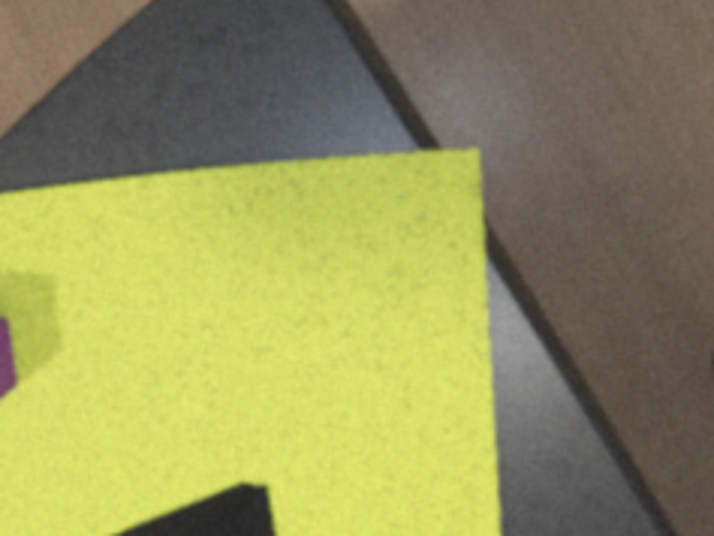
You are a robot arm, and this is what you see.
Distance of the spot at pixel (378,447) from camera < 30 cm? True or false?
true
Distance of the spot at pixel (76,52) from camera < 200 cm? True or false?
true
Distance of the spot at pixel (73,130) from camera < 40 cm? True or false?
true
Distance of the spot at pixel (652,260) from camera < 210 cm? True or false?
true
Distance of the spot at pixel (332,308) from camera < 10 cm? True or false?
false
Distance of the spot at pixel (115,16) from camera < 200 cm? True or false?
true
